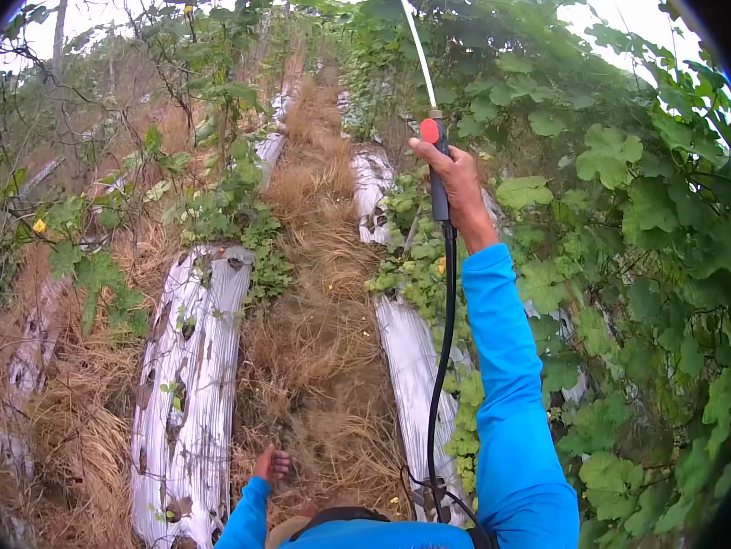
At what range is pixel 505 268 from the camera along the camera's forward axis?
320 mm

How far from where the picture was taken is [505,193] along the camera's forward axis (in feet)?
3.195

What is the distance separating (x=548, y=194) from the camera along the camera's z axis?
84.5cm

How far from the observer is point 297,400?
1369 mm

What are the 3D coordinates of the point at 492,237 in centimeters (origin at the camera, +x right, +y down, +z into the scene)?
(16.1, -4.7, 32.7)

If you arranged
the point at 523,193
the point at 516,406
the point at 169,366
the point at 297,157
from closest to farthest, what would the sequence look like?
the point at 516,406 → the point at 523,193 → the point at 169,366 → the point at 297,157

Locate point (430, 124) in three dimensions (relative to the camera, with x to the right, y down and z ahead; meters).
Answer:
(0.083, -0.187, 0.309)

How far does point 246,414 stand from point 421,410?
37.46 inches

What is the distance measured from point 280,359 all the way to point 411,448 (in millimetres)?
859

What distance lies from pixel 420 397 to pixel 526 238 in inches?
39.83

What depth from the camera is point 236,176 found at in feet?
5.189

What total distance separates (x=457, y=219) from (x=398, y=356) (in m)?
1.423

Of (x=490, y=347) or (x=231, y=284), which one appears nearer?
(x=490, y=347)

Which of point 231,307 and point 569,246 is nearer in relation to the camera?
point 569,246

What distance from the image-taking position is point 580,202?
68.6cm

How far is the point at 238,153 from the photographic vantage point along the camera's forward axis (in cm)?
148.0

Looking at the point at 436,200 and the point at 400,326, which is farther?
the point at 400,326

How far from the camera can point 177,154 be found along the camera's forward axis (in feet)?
2.570

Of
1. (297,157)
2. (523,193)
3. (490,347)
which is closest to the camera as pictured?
(490,347)

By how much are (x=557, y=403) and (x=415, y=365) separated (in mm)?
1418

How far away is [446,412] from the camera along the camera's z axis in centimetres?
138.7

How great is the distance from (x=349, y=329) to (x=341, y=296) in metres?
0.282

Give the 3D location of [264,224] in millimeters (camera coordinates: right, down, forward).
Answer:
(-800, -406, 2103)
